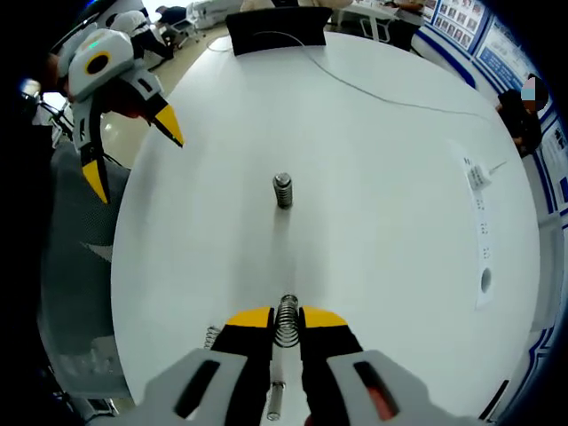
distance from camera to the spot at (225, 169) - 212 mm
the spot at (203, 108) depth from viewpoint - 247 mm
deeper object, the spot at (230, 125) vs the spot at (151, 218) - the spot at (230, 125)
